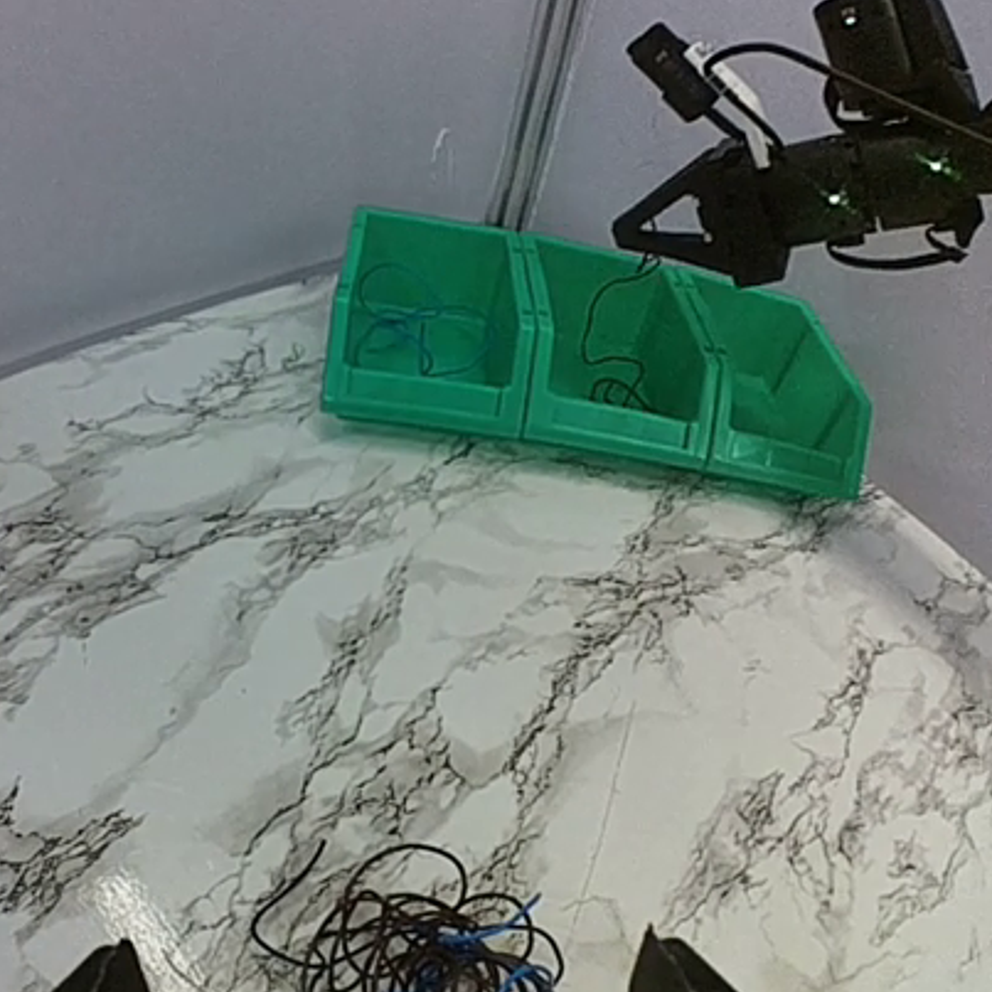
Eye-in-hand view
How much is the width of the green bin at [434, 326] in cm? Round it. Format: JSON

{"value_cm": 12}

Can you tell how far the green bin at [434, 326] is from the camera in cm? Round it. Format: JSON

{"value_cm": 60}

